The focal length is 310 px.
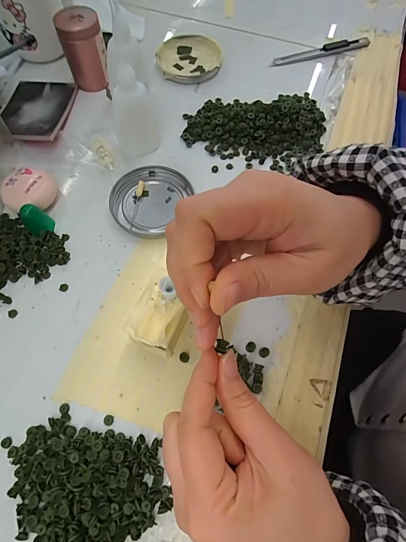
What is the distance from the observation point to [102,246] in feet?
0.939

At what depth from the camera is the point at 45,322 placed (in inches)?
10.04

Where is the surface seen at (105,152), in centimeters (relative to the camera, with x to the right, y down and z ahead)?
(-10.0, -12.1, 32.4)

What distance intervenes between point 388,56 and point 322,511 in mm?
498

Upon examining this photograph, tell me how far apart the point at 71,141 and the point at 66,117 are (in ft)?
0.111

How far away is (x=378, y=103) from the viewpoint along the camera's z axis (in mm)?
370

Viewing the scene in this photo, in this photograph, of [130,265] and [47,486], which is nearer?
[47,486]

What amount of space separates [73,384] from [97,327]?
0.047m

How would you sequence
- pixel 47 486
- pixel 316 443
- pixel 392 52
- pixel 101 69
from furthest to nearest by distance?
pixel 392 52
pixel 101 69
pixel 316 443
pixel 47 486

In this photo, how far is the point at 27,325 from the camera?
0.253 meters

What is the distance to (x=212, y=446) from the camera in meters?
0.143

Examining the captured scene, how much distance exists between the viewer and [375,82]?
38.1 cm

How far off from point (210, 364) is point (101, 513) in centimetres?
12.8

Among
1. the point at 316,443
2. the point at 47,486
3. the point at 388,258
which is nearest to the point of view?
the point at 388,258

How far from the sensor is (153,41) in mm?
433

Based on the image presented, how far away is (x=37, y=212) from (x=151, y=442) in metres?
0.215

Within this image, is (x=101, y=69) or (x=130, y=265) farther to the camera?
(x=101, y=69)

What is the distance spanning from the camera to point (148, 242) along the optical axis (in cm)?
28.7

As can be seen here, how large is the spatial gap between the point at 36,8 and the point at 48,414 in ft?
1.336

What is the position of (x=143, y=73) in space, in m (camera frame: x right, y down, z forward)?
(-0.064, -0.211, 0.341)

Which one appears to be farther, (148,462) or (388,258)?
(148,462)

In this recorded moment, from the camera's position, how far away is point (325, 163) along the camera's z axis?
0.199 meters

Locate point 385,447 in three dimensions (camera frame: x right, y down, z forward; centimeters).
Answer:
(15.7, 15.2, 26.7)
